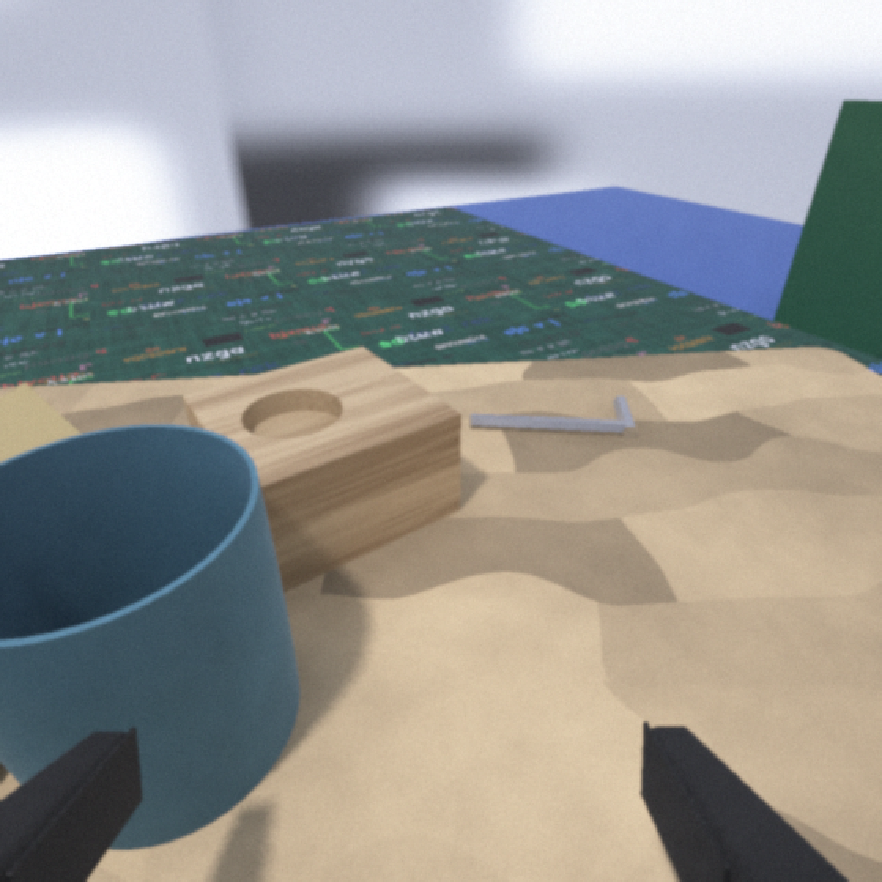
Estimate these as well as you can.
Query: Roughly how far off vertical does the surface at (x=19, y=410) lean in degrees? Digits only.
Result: 36
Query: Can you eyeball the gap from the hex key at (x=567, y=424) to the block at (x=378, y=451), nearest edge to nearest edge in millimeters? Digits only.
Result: 40
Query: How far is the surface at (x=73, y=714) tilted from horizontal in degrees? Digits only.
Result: 90
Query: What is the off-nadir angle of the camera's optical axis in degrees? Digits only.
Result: 57
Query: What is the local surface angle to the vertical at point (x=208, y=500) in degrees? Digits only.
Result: 0
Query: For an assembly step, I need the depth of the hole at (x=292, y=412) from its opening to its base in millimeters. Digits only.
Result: 10
